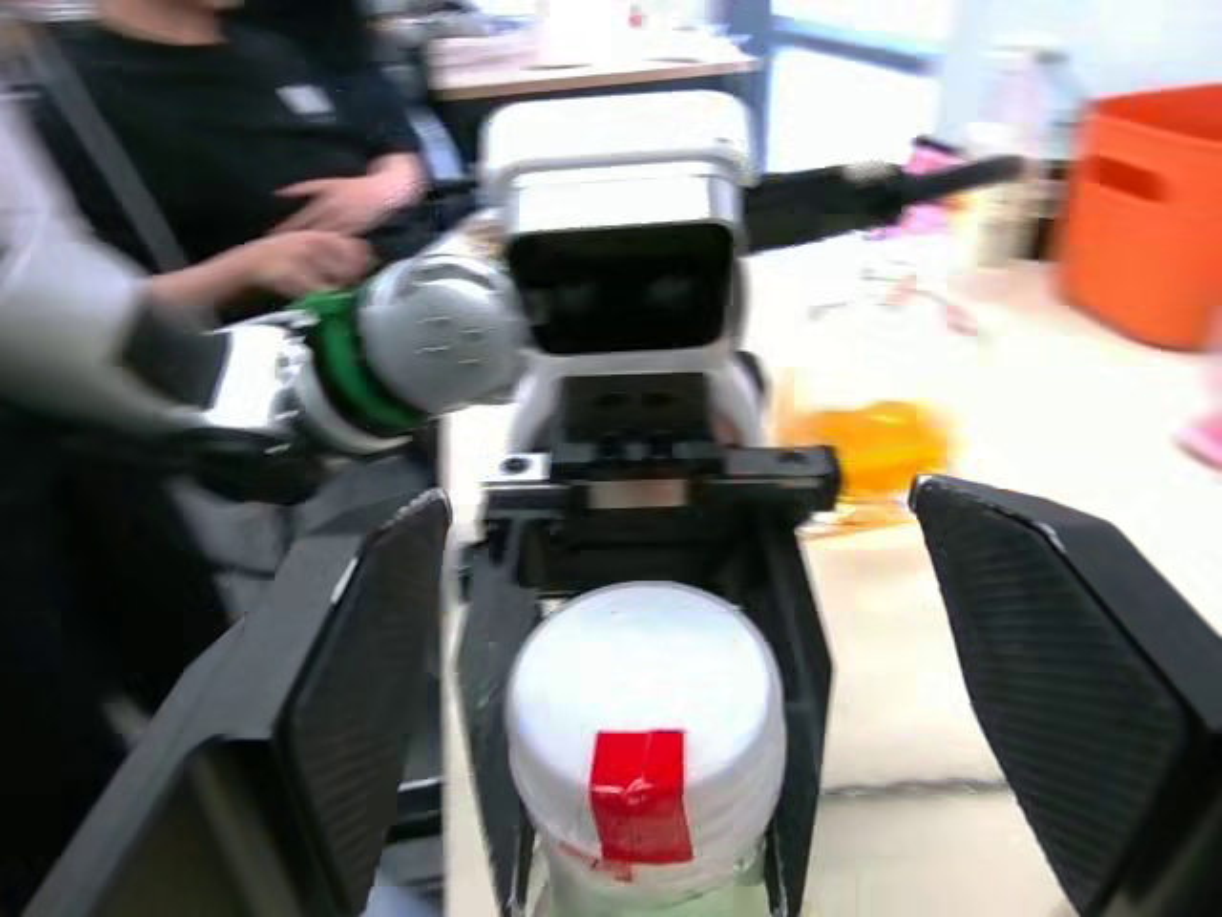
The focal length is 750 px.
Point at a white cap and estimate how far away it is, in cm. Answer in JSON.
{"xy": [638, 660], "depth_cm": 9.5}
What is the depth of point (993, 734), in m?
0.08
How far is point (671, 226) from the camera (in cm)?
11.8
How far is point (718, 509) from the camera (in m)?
0.16
